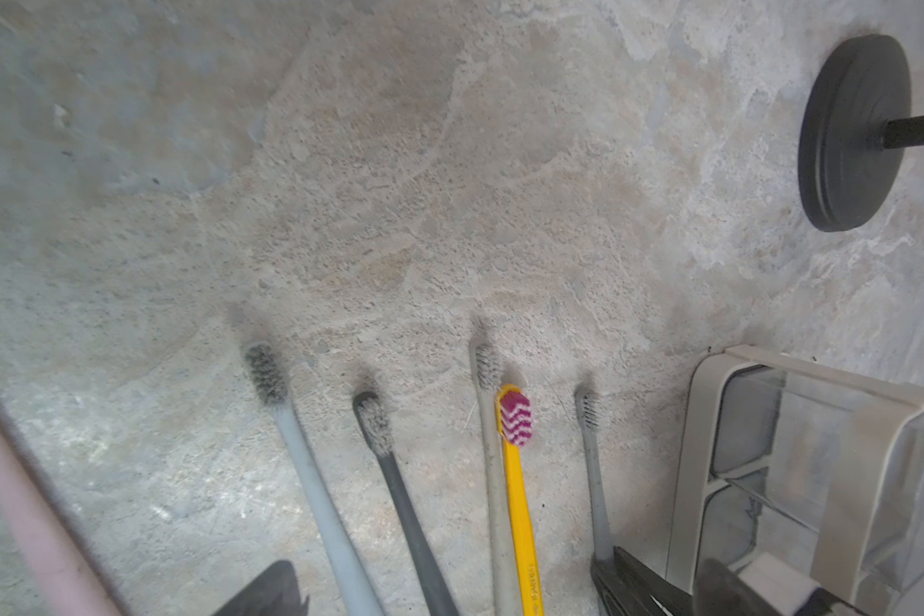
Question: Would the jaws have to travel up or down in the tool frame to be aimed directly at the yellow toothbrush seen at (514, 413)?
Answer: down

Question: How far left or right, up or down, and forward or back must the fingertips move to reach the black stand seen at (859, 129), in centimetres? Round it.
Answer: right: 23; up: 8; forward: 23

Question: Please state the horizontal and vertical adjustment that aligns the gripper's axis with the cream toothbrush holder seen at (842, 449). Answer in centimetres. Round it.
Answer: right: 16; down: 5

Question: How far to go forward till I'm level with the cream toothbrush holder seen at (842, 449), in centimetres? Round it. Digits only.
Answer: 9

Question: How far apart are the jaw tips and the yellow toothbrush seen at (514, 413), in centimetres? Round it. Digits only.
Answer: 9

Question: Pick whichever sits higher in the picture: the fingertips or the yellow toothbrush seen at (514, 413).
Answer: the yellow toothbrush seen at (514, 413)

